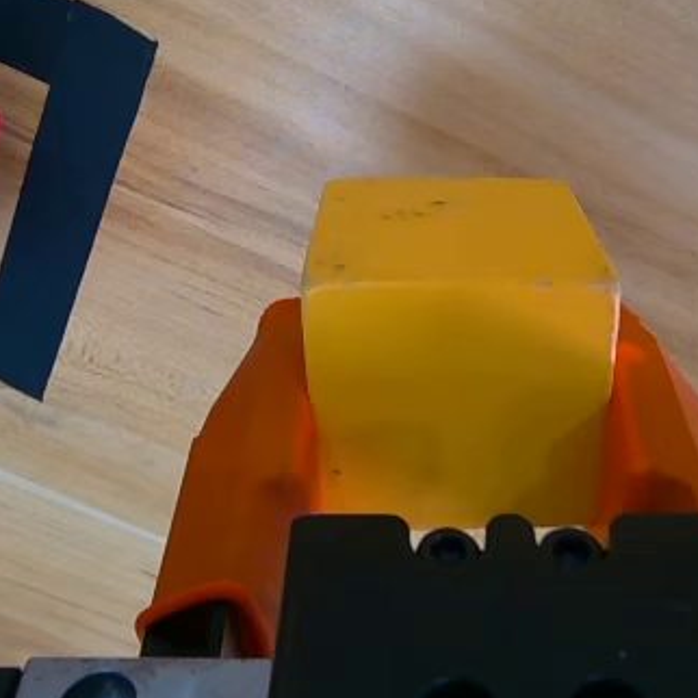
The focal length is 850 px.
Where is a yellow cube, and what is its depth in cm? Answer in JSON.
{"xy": [460, 295], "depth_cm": 11.1}
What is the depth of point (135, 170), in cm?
19.6
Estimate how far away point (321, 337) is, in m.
0.11
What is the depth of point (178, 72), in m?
0.19
